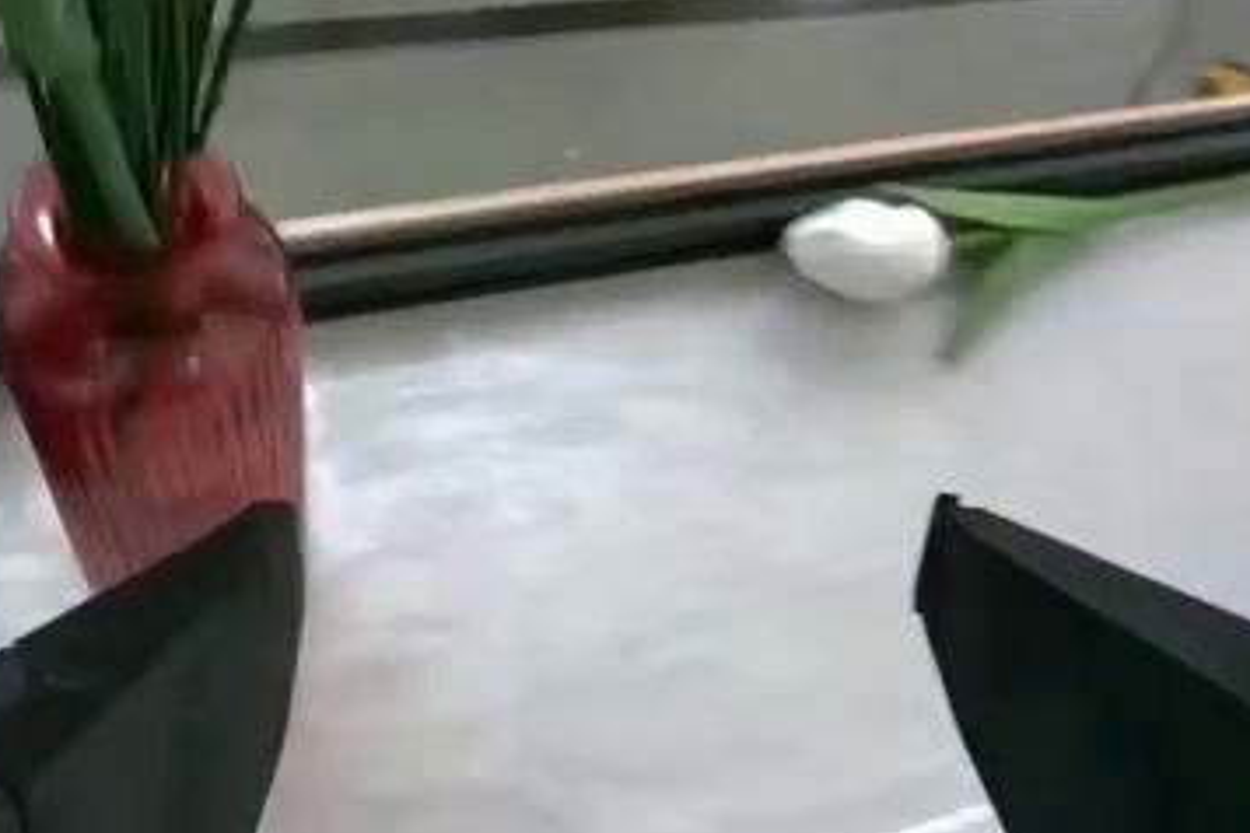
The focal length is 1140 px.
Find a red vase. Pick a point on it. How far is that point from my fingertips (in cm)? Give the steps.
Where the fingertips would meet: pixel (623, 552), depth ~ 11.0 cm
Red vase: pixel (145, 337), depth ~ 17.7 cm
Ahead = object depth - fingertip depth = 17.7 - 11.0 = 6.7 cm
Right of the fingertips ~ -6.8 cm
Down from the fingertips ~ -2.2 cm
Total distance = sqrt(ahead**2 + right**2 + down**2) = sqrt(6.7**2 + (-6.8)**2 + (-2.2)**2) = 9.8 cm
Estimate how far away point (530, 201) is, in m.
0.345
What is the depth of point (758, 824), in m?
0.261
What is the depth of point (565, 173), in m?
1.596
